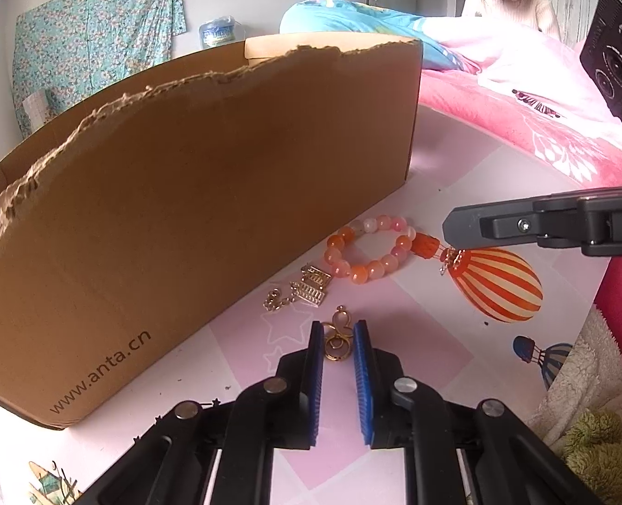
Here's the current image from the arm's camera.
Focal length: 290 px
Depth-wise, of the spot at pixel column 256, row 323 and the spot at pixel column 352, row 474, the nearer is the spot at pixel column 352, row 474.
Depth-wise, of the spot at pixel column 206, row 326 and the spot at pixel column 264, row 103, the nearer is the spot at pixel column 264, row 103.
Depth-wise, of the spot at pixel column 183, row 169 and the spot at pixel column 255, row 341, the nearer is the spot at pixel column 183, row 169.
Between the spot at pixel column 255, row 341 and the spot at pixel column 264, row 103, the distance is 10.2 centimetres.
The depth of the spot at pixel column 386, row 43 is 11.3 centimetres.
As the crow flies, the spot at pixel column 256, row 323 to the spot at pixel column 352, row 474 is 8.2 centimetres.
